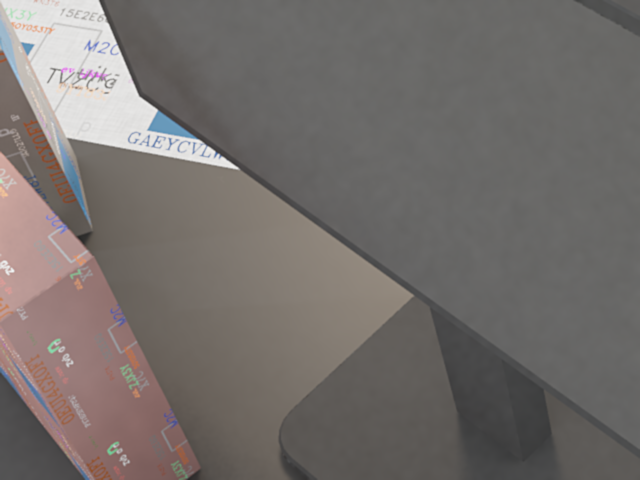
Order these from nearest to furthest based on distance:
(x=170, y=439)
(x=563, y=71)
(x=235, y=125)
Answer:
1. (x=563, y=71)
2. (x=235, y=125)
3. (x=170, y=439)

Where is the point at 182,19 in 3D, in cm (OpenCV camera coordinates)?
(-7.4, -11.8, 94.3)

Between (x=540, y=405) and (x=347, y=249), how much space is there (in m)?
0.212

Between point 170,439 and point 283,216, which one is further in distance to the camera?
point 283,216

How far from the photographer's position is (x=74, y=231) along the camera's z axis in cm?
122.7

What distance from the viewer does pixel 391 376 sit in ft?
3.604

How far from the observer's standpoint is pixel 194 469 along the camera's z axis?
109.4 cm

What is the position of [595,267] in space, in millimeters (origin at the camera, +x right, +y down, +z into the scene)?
(119, 12, 765)

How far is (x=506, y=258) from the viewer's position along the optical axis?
2.727ft

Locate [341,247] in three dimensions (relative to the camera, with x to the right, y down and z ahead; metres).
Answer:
(0.014, 0.005, 1.180)

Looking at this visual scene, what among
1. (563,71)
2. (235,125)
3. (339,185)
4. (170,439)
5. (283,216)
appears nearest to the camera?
(563,71)

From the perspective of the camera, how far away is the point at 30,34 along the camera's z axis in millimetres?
2489

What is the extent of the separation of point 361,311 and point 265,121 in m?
0.229

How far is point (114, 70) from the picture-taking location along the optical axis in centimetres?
241.3

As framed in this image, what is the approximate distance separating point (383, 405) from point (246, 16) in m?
0.312

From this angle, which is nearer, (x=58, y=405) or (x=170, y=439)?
(x=58, y=405)

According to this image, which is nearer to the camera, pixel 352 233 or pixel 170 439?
pixel 352 233

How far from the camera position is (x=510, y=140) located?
29.27 inches

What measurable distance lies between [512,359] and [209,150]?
140.6 cm

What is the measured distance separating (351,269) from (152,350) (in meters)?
0.142

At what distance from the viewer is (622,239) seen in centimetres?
72.7

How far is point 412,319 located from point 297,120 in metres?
0.245

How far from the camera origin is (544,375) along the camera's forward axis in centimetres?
89.6
